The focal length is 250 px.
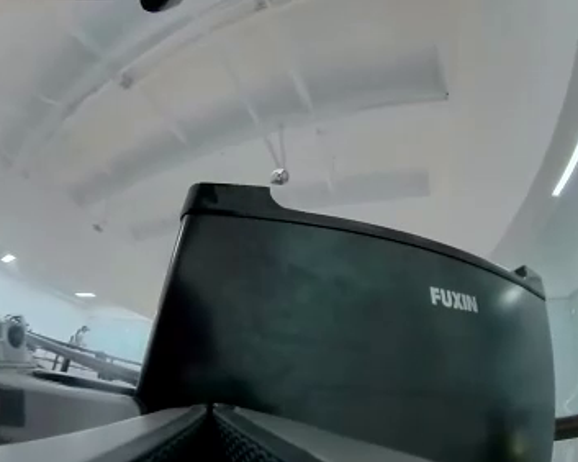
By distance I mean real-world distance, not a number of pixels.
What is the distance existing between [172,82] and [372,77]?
79.87 inches

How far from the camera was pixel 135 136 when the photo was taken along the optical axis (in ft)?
9.302

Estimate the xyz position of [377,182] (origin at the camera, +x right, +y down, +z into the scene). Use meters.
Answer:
(1.287, -0.707, 3.734)

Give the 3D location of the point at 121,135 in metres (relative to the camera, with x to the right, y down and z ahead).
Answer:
(-2.122, -1.397, 2.776)

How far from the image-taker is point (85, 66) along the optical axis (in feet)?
5.957

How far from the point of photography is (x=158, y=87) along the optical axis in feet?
7.707

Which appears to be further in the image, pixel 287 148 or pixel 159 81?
pixel 287 148

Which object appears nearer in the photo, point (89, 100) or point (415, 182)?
point (89, 100)

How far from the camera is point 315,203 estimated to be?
13.553 ft

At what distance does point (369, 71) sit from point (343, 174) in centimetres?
147.8

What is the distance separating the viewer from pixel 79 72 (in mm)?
1852

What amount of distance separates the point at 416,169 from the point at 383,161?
19.68 inches

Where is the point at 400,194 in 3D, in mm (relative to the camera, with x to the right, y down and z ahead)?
(1632, -557, 3734)

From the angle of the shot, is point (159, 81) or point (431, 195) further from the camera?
point (431, 195)

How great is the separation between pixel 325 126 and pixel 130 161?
2.722m

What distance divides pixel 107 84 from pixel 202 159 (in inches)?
57.32

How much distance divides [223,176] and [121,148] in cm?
154.5

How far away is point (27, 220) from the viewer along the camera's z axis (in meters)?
3.102

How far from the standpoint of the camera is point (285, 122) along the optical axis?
2785 mm

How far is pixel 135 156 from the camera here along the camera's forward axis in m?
3.115

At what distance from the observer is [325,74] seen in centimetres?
242.3
